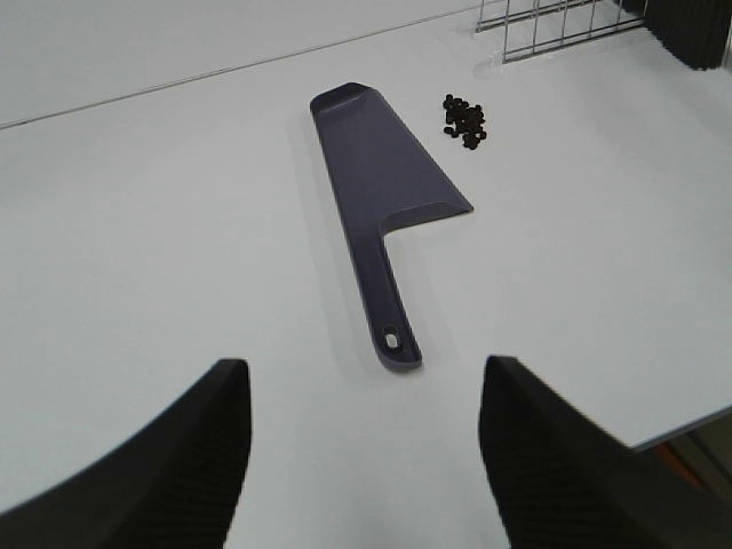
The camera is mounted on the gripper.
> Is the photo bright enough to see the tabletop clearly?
Yes, the scene is well lit and the tabletop is clear to see.
> Tell me which of the dustpan at [383, 200] and point [197, 132] is more distant from the lens.
Point [197, 132]
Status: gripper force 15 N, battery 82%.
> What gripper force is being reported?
The reported gripper force is 15 N.
> Point [148, 375] further away than the point at [466, 120]?
No
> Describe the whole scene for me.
A dark dustpan with a hole in its handle lies on a white tabletop, with a small group of dark, bead-like pieces beside it. Part of a white wire rack and a black object are at the top right. Two dark gripper fingers reach in from the bottom of the view.
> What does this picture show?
It shows a dark dustpan lying on a white table next to a small cluster of dark, round pieces.
